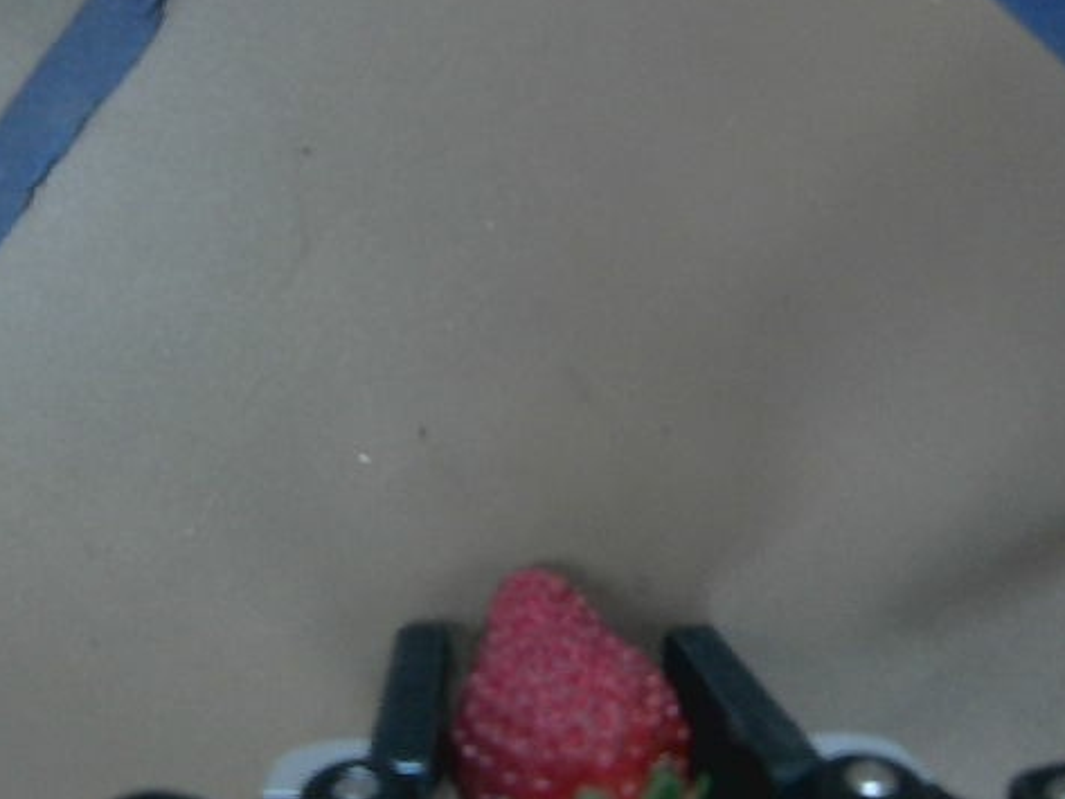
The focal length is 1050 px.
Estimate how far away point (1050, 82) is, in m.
0.134
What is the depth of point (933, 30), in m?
0.133
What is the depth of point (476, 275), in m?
0.142
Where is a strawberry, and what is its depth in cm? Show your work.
Position in the image: (573, 734)
Edges: (460, 711), (678, 711)
Size in pixels = 678 - 460 = 218 px
Physical size ≈ 2.8 cm
Distance = focal length * physical size / size in pixels = 1050 * 2.8 / 218 = 13.5 cm
